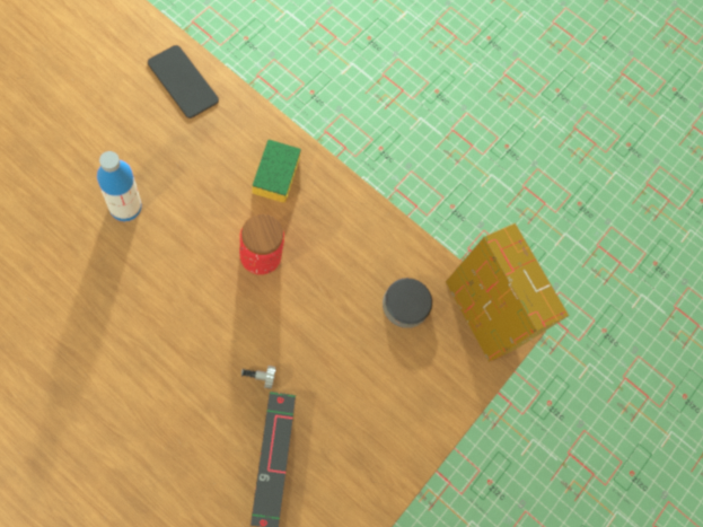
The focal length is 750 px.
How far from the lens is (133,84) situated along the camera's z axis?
4.697 feet

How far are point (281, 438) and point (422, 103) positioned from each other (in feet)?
5.181

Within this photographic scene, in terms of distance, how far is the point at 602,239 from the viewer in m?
2.448

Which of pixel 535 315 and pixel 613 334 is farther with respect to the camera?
pixel 613 334

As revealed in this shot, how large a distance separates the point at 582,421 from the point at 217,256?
4.480 feet

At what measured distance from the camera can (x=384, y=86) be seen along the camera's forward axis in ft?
8.280

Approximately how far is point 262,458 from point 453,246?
1.305 meters

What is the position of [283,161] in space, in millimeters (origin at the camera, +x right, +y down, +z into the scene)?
(-125, -187, 1381)

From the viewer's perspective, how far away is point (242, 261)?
1.322m

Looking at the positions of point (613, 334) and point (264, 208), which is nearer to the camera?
point (264, 208)

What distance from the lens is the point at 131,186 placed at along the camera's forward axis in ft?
4.072

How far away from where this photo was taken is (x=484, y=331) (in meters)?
1.313

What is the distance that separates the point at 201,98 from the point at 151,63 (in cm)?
12.3

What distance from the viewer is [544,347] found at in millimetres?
2301

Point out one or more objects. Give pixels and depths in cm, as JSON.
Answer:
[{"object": "box", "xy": [504, 293], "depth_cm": 118.6}, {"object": "phone", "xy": [183, 81], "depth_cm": 143.9}, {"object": "sponge", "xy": [275, 170], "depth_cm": 137.3}, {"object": "bolt", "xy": [261, 375], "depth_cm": 125.7}]

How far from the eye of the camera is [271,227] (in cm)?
125.3

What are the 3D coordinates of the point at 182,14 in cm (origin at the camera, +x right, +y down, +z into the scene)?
(-56.9, -83.9, 250.7)
